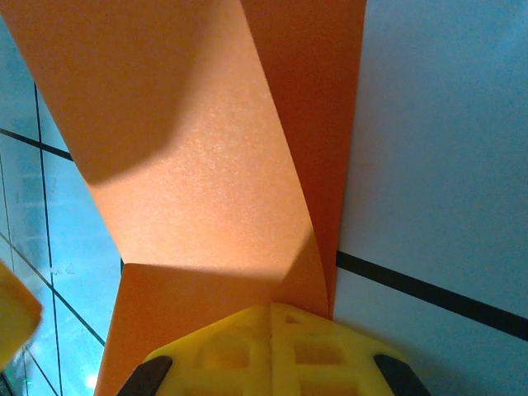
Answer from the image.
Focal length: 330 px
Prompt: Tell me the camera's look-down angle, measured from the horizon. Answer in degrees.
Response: 49 deg

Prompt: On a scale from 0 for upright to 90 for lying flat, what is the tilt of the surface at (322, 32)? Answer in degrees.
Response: 30 deg

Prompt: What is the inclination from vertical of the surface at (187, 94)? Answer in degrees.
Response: 69 deg

